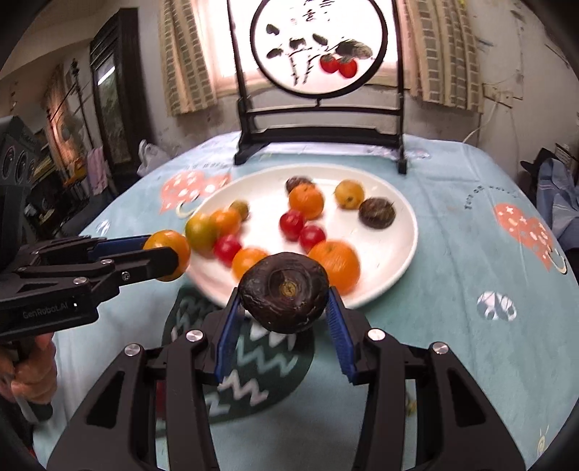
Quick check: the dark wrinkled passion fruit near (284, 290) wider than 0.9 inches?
yes
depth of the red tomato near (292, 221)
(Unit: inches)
9.0 inches
